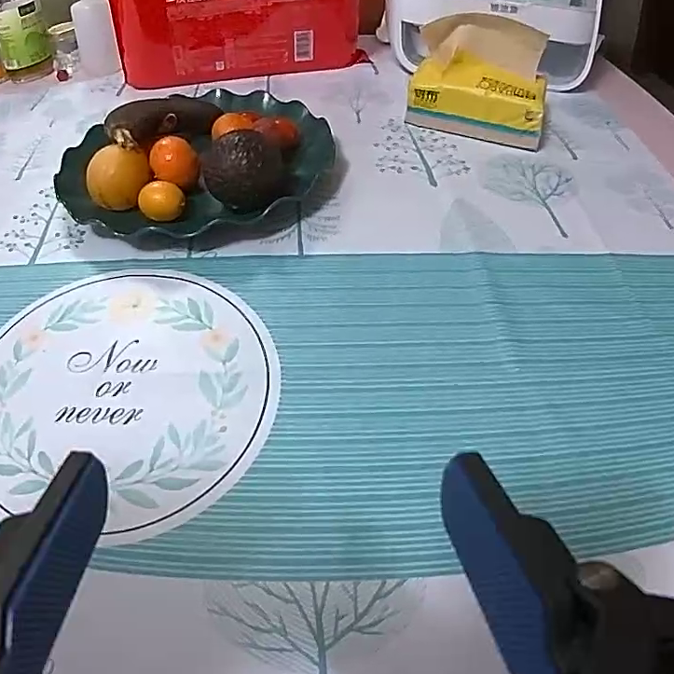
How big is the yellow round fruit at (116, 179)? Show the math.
Real span ≈ 4.9 cm
Opposite edges: (109, 209), (125, 148)
Apparent span = √((125 − 109)² + (209 − 148)²) = 63 px
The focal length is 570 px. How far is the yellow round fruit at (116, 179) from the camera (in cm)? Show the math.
Distance from the camera = focal length × real span ÷ apparent span = 570 × 4.9 ÷ 63 = 44.3 cm
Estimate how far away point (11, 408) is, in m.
0.32
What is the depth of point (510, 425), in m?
0.29
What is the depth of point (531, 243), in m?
0.40
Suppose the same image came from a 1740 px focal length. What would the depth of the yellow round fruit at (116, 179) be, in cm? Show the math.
Distance from the camera = focal length × real span ÷ apparent span = 1740 × 4.9 ÷ 63 = 135.3 cm
